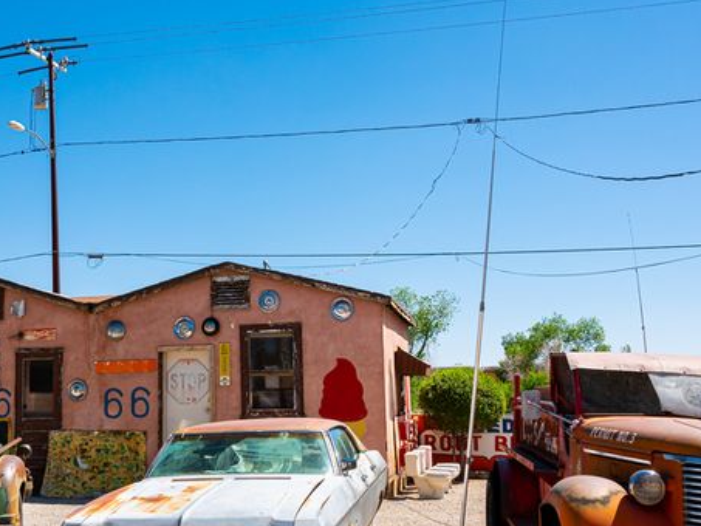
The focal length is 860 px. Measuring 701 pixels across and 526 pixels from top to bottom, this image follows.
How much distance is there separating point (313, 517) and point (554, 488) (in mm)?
1835

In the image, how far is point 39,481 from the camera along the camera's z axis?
15.3 metres

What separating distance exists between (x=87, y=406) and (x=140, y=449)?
4.60 ft

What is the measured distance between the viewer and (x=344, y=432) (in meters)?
9.05

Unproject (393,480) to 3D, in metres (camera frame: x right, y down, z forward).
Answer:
(0.73, 3.79, 15.03)

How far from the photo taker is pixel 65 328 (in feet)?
51.9

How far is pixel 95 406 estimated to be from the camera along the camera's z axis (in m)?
15.5

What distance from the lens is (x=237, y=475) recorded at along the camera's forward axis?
298 inches

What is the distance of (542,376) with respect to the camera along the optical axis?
36.6m

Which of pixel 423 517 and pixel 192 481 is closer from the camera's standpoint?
pixel 192 481

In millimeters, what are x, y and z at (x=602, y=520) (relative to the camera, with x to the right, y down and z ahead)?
(1697, 1769, 6102)

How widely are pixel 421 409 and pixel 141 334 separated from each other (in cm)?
700

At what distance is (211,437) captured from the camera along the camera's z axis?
8.28 m

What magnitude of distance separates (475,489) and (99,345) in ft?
25.1

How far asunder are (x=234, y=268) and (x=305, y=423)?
7393 mm

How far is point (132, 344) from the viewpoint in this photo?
51.2 ft

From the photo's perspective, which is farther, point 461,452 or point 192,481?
point 461,452

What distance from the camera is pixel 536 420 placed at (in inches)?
381

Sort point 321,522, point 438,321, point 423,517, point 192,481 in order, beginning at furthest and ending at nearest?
point 438,321, point 423,517, point 192,481, point 321,522

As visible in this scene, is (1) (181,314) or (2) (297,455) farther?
(1) (181,314)

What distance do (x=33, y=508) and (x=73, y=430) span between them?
7.37 ft

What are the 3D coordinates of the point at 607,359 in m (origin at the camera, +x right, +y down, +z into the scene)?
(2.38, 0.93, 8.52)

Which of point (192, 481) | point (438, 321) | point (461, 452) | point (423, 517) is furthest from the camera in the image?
point (438, 321)
